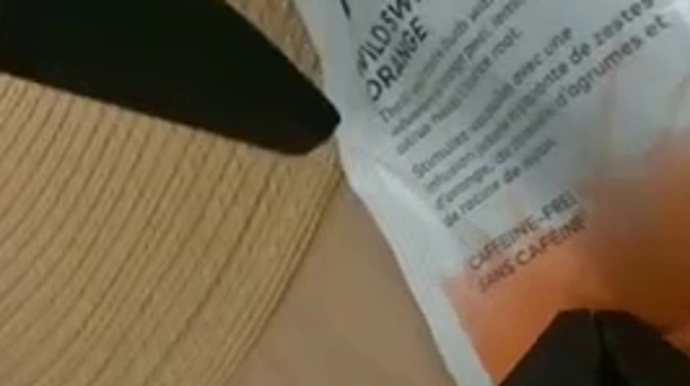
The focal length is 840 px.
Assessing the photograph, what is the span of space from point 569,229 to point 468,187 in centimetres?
1.6

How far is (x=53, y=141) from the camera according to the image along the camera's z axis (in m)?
0.185

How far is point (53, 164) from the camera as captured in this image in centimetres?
18.4

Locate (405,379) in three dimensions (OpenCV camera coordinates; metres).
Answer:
(0.009, 0.027, 0.124)

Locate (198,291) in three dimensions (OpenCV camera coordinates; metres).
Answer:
(-0.024, 0.017, 0.153)

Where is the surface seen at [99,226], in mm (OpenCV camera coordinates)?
(-44, 7, 172)

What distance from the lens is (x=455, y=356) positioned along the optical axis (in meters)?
0.116

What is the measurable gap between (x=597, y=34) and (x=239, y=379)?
0.280 ft

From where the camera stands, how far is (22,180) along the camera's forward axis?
191mm

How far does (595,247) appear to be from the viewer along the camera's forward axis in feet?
0.324

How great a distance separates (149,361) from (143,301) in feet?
0.035

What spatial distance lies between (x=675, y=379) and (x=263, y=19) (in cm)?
9.2

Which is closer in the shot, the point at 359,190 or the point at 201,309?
the point at 359,190

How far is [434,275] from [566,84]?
0.034 metres

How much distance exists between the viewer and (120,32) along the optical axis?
3.59 inches

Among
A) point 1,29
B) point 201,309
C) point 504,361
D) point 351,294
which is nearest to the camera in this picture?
point 1,29

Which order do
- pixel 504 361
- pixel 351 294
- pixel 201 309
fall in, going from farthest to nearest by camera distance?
1. pixel 201 309
2. pixel 351 294
3. pixel 504 361

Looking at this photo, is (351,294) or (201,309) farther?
(201,309)

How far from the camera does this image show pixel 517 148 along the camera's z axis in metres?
0.104

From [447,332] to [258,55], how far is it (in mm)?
45

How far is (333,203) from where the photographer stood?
0.134 meters

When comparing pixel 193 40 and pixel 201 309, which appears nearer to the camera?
pixel 193 40

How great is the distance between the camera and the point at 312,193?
137 millimetres
